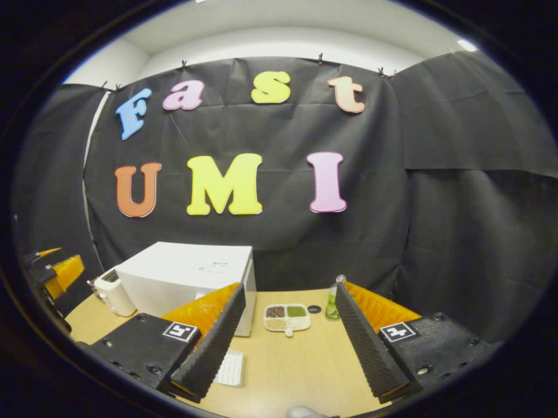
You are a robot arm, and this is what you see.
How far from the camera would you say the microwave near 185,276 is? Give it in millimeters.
445 millimeters or so.
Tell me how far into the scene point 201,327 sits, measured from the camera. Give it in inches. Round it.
Close to 3 inches.
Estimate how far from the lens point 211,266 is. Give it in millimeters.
Looks like 523 millimeters.
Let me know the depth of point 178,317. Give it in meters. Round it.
Maybe 0.08 meters.
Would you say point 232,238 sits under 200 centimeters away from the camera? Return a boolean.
true
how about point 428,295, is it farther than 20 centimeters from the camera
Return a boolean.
true
